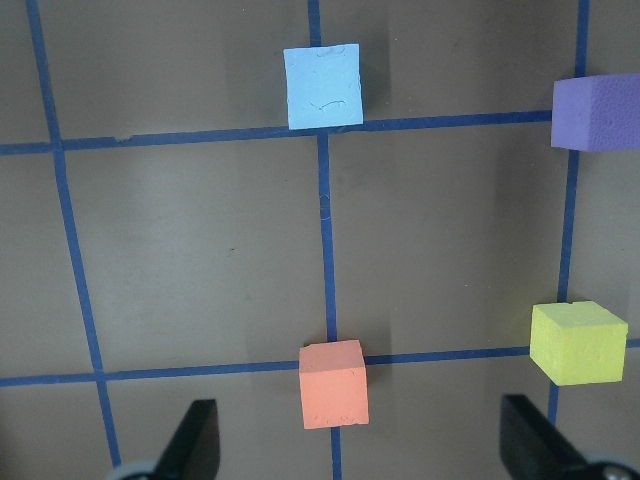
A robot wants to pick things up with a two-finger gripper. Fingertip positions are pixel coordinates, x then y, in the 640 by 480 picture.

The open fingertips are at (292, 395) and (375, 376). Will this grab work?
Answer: Yes

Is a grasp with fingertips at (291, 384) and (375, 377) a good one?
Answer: Yes

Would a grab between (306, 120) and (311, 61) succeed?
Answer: No

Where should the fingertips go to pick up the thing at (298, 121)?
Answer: [[276, 93], [369, 86]]

